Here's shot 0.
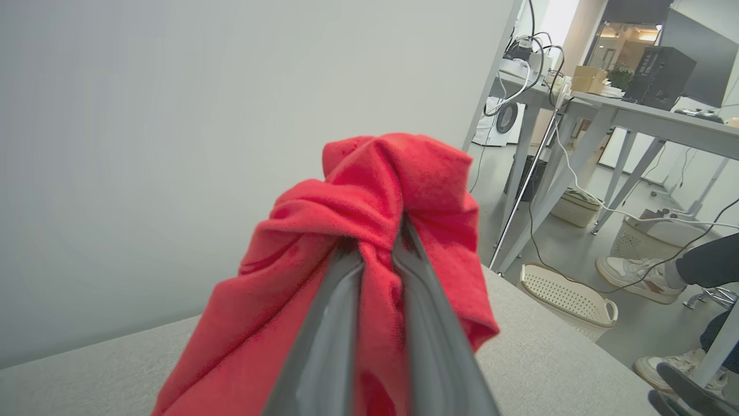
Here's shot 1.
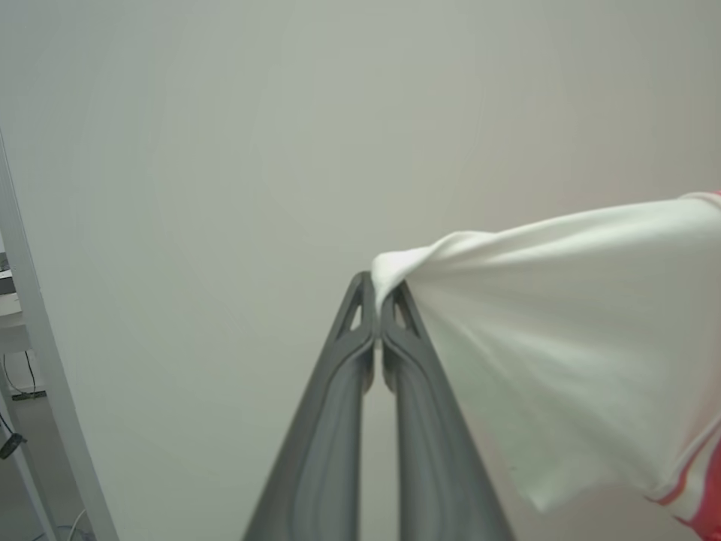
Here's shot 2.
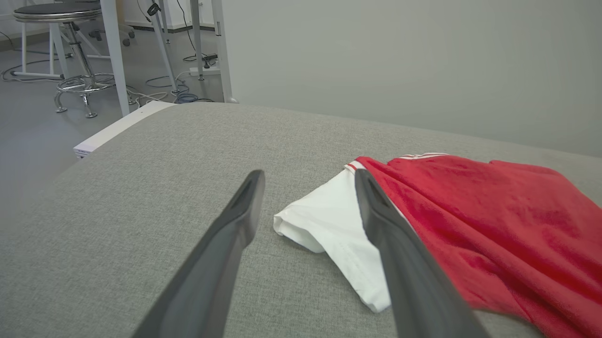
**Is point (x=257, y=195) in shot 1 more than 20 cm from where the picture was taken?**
Yes

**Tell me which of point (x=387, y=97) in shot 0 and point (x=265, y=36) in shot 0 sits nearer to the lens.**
Point (x=265, y=36) in shot 0

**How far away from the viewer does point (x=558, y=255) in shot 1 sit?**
Approximately 12.5 cm

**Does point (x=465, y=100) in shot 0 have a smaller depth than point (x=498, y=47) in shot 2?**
No

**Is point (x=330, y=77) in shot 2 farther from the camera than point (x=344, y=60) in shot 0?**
Yes

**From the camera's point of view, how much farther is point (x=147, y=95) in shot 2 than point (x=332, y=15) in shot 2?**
Approximately 76.4 cm

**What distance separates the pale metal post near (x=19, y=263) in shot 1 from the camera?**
Approximately 32.0 cm

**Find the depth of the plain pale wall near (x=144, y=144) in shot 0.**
Approximately 33.3 cm

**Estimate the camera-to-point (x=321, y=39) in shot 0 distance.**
Approximately 40.6 cm

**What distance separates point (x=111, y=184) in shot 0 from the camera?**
Approximately 32.9 cm

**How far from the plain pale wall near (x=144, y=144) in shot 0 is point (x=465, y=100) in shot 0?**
Approximately 61.4 cm

